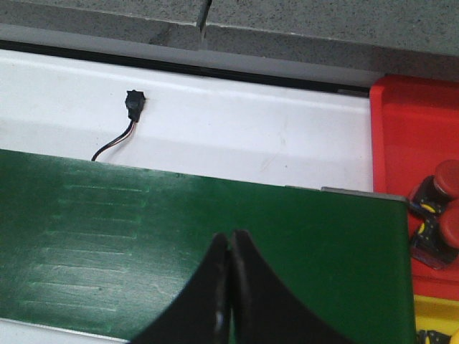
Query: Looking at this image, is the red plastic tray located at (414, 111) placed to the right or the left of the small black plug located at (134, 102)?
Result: right
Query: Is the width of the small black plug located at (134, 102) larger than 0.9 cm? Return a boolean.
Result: true
